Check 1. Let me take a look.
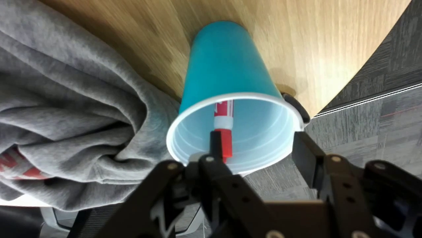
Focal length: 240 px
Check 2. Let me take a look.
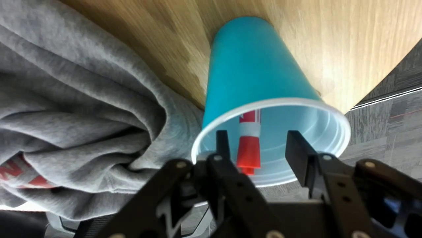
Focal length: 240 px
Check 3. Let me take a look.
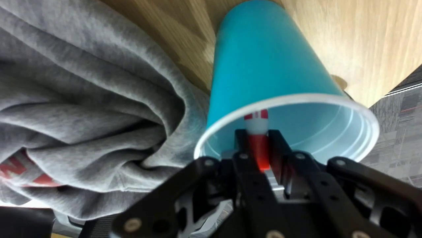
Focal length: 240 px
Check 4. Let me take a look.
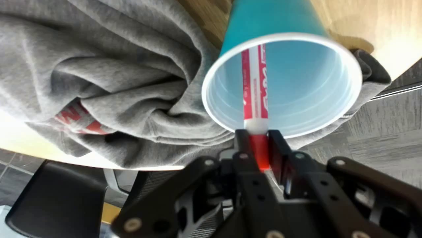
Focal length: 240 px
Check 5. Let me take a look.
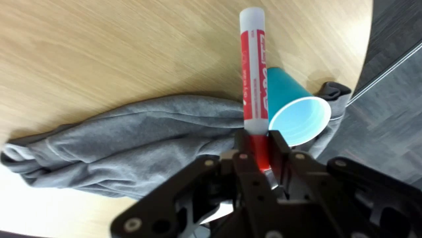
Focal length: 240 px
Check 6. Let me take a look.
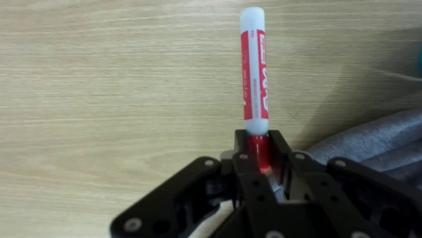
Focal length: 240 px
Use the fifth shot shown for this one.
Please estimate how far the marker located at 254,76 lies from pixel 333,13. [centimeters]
29.7 centimetres.

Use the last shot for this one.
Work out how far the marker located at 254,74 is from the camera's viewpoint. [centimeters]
16.6 centimetres.

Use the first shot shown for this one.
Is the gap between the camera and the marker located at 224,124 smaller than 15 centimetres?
No.

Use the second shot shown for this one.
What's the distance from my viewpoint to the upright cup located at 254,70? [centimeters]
14.0 centimetres.

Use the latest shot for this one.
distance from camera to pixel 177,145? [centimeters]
30.6 centimetres.

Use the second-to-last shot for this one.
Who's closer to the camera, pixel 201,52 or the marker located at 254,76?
The marker located at 254,76.

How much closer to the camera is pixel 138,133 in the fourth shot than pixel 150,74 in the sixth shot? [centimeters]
3.7 centimetres.

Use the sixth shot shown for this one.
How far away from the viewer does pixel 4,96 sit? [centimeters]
29.3 centimetres.

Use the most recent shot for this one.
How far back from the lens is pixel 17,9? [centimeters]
26.0 centimetres.

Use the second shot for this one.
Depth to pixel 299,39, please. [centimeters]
21.7 centimetres.

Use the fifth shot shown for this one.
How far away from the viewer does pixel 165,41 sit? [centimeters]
35.6 centimetres.

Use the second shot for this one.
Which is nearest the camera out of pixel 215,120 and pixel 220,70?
Pixel 215,120.

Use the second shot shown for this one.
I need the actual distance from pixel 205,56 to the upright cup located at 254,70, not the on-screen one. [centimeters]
10.2 centimetres.

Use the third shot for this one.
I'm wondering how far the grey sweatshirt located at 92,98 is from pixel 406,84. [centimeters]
154.7 centimetres.

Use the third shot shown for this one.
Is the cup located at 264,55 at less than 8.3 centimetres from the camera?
No.

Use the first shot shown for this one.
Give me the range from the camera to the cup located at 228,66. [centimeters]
16.3 centimetres.

